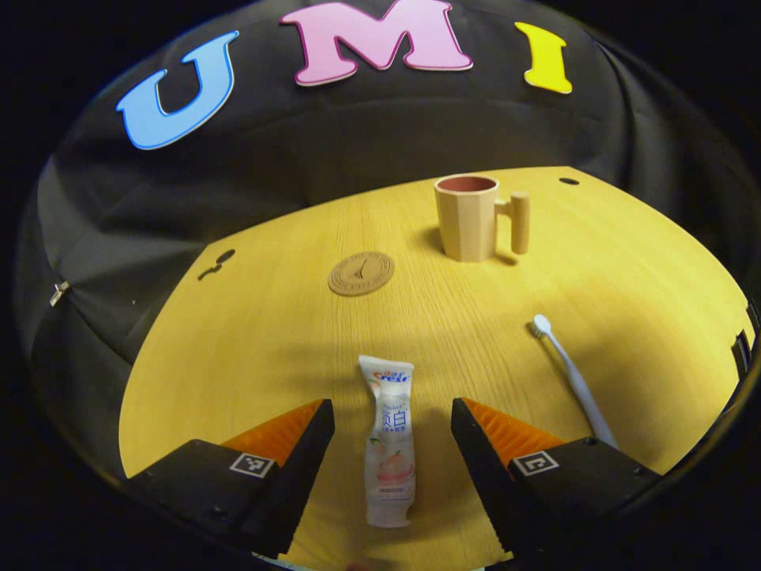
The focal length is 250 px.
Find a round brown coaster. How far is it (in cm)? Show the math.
Position in the image: (361, 274)
Endpoints: (328, 284), (394, 263)
Span in the image = √((394 - 328)² + (284 - 263)²) = 69 px
Actual span ≈ 9.5 cm
Distance from the camera = focal length · actual span / span in the image = 250 · 9.5 / 69 = 34.4 cm
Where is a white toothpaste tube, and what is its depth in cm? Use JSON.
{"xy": [389, 444], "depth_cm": 14.7}
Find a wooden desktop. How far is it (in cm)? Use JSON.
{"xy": [265, 349], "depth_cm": 26.4}
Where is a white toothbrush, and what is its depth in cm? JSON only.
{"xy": [574, 376], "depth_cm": 16.3}
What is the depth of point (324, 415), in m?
0.129
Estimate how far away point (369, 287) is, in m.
0.312
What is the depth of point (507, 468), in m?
0.066
